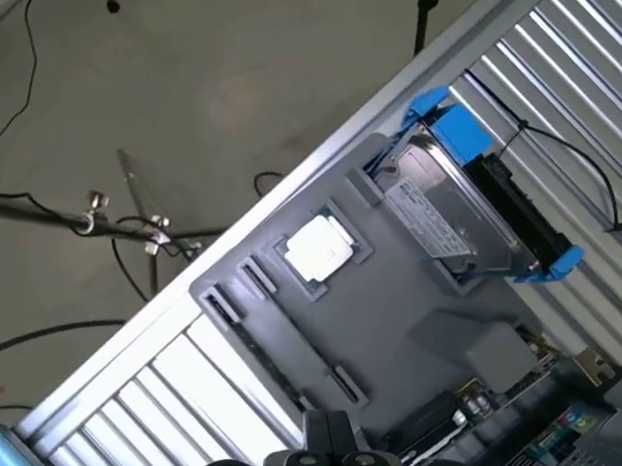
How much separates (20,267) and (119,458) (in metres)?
1.050

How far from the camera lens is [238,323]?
0.358 m

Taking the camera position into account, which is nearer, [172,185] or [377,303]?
[377,303]

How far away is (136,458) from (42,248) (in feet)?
3.393

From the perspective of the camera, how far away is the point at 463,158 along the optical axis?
0.226 meters

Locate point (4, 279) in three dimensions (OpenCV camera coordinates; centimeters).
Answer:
(-83.6, 12.7, 118.4)

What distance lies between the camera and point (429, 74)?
401 millimetres

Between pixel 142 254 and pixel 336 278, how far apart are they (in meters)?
0.958

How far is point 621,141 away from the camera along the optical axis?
1.315 ft

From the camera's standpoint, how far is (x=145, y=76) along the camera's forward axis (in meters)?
1.256

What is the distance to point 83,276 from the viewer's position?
3.910ft

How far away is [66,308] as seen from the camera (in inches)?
46.51

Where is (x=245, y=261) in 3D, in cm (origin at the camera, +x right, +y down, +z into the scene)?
(-5.1, 2.2, 34.6)

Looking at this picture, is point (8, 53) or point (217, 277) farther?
point (8, 53)

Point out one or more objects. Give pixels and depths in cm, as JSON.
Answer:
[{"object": "blue carrier", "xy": [458, 127], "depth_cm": 22.8}, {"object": "square processor chip", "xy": [320, 250], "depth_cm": 35.8}, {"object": "hard drive", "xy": [442, 213], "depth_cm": 27.6}, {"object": "gray tray", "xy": [406, 308], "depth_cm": 37.1}, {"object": "thin metal stand", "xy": [14, 210], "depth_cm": 38.5}, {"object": "dull floor", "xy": [211, 89], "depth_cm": 126.2}]

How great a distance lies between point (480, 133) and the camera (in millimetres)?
228

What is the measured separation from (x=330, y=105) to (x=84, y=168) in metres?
0.697

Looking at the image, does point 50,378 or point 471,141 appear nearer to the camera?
point 471,141
